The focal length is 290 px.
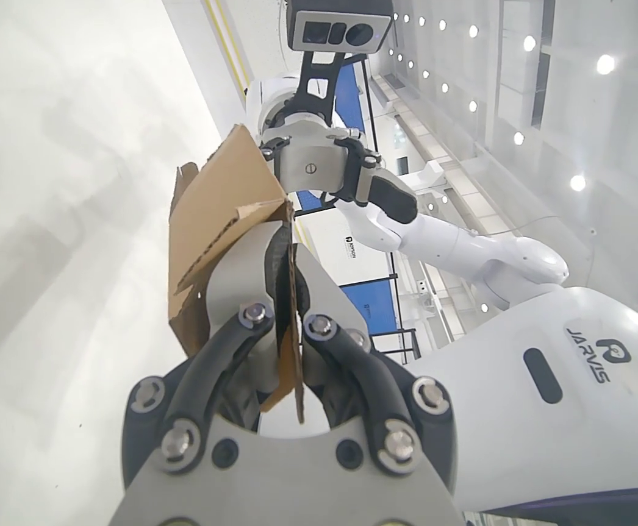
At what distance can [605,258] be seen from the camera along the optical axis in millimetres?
3844

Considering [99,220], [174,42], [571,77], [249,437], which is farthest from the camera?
[571,77]

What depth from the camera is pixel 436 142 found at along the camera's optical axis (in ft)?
20.334

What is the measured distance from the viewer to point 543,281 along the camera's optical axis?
0.512 meters

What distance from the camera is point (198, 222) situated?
12.4 cm

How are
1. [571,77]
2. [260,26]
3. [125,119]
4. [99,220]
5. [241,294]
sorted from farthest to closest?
1. [571,77]
2. [260,26]
3. [125,119]
4. [99,220]
5. [241,294]

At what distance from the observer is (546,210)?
14.971 ft

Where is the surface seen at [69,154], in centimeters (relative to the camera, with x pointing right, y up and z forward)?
(-24.4, 10.6, 25.2)

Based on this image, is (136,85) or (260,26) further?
(260,26)

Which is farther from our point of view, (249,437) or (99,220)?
(99,220)

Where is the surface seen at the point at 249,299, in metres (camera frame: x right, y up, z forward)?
(-0.023, -0.012, 0.096)

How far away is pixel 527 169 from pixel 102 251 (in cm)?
590.6

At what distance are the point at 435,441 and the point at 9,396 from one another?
0.273 m

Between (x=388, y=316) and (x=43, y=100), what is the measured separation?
4359 mm

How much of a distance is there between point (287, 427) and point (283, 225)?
0.502 m

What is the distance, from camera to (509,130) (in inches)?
191.71

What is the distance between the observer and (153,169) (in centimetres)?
37.8

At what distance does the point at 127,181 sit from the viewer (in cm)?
32.7

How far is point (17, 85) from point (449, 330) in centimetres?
582.4

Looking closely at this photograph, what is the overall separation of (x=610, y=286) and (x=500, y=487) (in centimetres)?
495.8

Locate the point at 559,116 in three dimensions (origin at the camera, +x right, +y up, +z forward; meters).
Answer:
(3.266, 1.978, 3.946)

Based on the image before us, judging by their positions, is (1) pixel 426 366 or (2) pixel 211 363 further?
(1) pixel 426 366

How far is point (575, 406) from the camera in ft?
1.080
